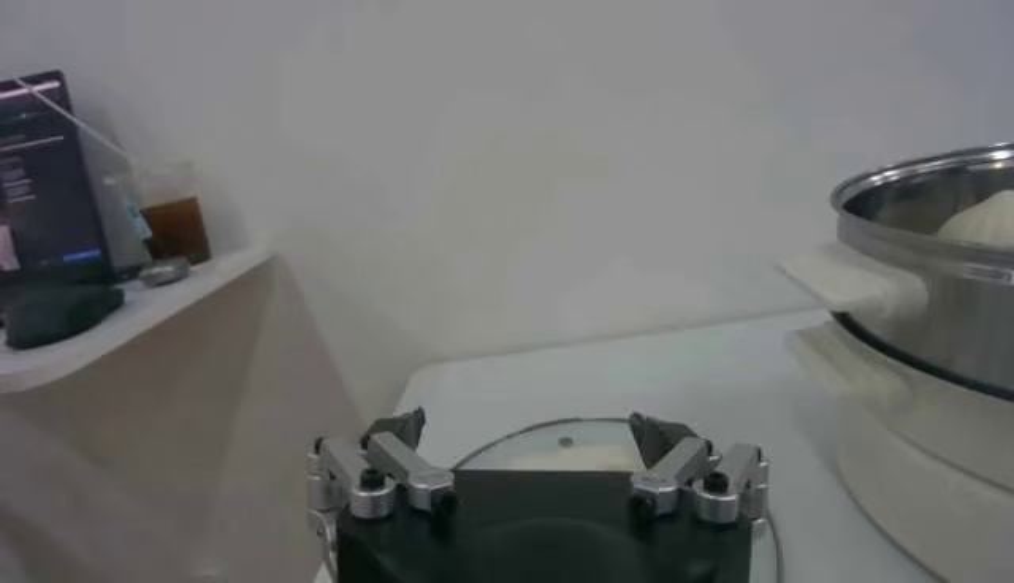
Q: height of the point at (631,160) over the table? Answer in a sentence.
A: It's 22.3 cm up.
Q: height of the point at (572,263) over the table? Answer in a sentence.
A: Its height is 10.7 cm.
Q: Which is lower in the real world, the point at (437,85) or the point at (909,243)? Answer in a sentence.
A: It's the point at (909,243).
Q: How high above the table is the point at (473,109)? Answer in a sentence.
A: It's 31.7 cm up.
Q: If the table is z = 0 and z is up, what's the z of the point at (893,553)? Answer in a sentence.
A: It's 0.0 cm up.
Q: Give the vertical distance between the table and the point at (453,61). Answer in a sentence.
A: Its height is 37.4 cm.
